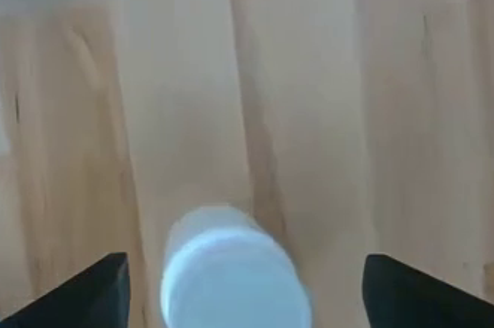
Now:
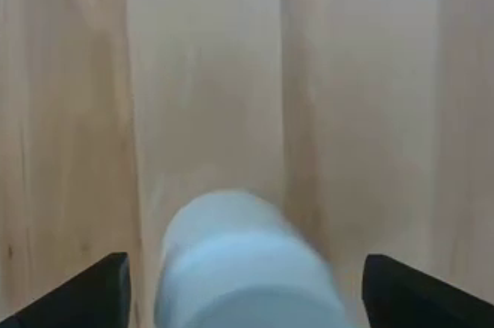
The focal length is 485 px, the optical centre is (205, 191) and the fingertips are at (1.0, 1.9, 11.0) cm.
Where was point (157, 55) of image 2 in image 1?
[144, 104]
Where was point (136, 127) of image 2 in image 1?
[132, 161]
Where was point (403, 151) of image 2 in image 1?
[345, 163]
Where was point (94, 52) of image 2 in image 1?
[96, 107]
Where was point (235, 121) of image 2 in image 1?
[209, 150]
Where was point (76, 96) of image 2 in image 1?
[83, 141]
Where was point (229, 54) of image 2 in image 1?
[200, 98]
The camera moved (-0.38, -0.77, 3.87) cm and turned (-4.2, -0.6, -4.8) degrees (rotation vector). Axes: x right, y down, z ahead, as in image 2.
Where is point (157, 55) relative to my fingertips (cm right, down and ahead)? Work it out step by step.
In image 1: (144, 104)
Lens distortion: small
Without the rotation = (144, 104) rotated by (4.2, 0.6, 4.8) degrees = (157, 62)
Disparity in y = 62 - 55 = 7 px, too small to triangulate
Depth ≈ 14.1 cm
Right of the camera = (x - centre x) · depth / focal length = (157 - 205) · 14.1 / 485 = -1.4 cm
Down from the camera = (y - centre y) · depth / focal length = (55 - 191) · 14.1 / 485 = -4.0 cm
Offset = (right, down, depth) - fingertips = (-1.4, -4.0, 14.1) - (1.0, 1.9, 11.0) = (-2.4, -5.9, 3.1) cm
If I closed now, would that point be between the fingertips? no
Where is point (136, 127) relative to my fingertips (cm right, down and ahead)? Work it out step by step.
In image 1: (132, 161)
Lens distortion: small
Without the rotation = (132, 161) rotated by (4.2, 0.6, 4.8) degrees = (141, 119)
Disparity in y = 119 - 127 = -8 px, too small to triangulate
Depth ≈ 14.4 cm
Right of the camera = (x - centre x) · depth / focal length = (136 - 205) · 14.4 / 485 = -2.0 cm
Down from the camera = (y - centre y) · depth / focal length = (127 - 191) · 14.4 / 485 = -1.9 cm
Offset = (right, down, depth) - fingertips = (-2.0, -1.9, 14.4) - (1.0, 1.9, 11.0) = (-3.0, -3.8, 3.4) cm
If I closed now, would that point be between the fingertips? no
